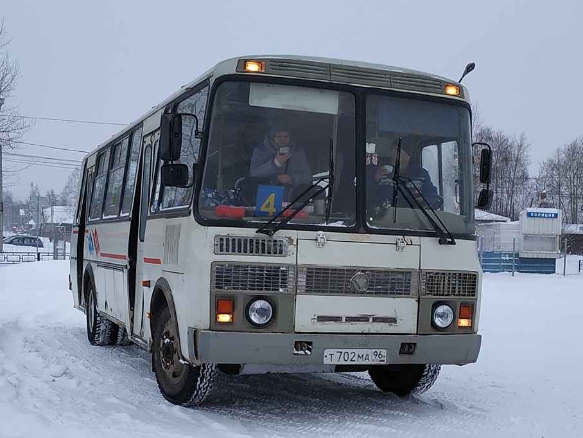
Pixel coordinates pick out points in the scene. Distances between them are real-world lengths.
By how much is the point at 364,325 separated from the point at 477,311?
113 cm

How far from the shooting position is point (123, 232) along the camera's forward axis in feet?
30.6

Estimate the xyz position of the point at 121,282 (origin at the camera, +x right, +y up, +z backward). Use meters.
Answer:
(-2.01, -0.74, -9.41)

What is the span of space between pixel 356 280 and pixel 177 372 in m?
1.94

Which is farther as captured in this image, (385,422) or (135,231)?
(135,231)

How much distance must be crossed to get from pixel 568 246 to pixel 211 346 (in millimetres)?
69447

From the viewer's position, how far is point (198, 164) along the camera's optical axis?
6.59 metres

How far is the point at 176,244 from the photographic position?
6976mm

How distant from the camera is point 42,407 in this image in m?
6.67

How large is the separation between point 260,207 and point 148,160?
270 centimetres

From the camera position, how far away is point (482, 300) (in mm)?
22131

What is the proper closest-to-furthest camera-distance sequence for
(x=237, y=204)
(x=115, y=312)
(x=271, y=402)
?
(x=237, y=204) < (x=271, y=402) < (x=115, y=312)

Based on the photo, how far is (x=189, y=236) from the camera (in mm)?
6508

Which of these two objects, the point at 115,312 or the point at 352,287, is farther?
the point at 115,312

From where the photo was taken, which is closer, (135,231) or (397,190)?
(397,190)

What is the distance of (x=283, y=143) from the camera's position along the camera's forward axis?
6582mm

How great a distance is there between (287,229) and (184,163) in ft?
3.77

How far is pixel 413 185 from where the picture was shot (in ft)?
22.4

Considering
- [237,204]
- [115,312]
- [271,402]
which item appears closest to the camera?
[237,204]

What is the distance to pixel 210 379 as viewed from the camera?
23.0 feet

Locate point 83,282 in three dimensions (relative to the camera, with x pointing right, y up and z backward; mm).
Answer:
(-3264, -999, -12487)

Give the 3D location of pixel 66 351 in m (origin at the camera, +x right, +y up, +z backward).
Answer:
(-3.05, -1.79, -10.76)

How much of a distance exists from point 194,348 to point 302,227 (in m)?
1.31
